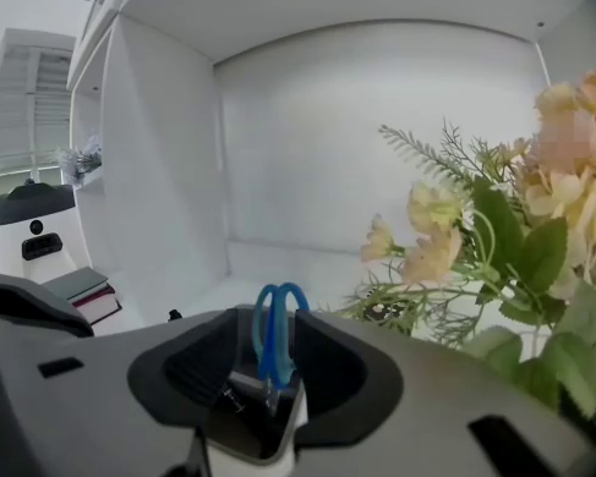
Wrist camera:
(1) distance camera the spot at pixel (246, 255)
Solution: 39.9 centimetres
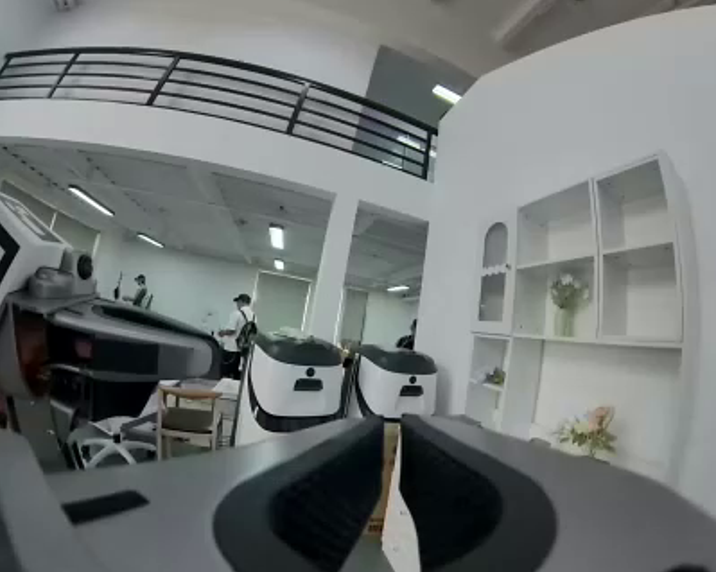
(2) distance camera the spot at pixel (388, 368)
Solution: 166.4 centimetres
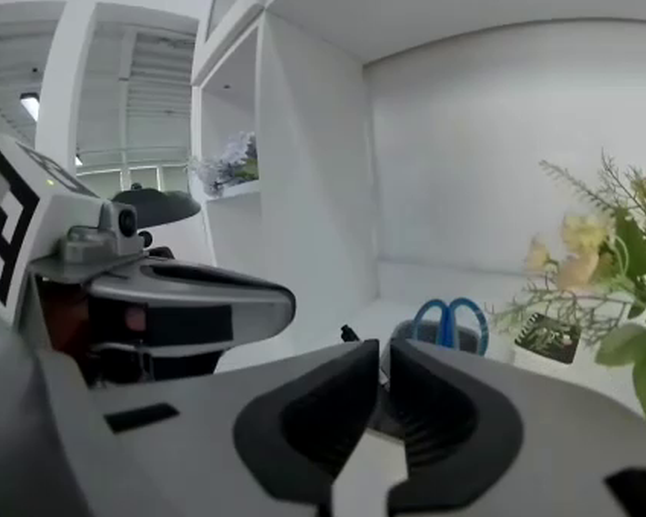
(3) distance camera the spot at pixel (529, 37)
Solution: 15.9 centimetres
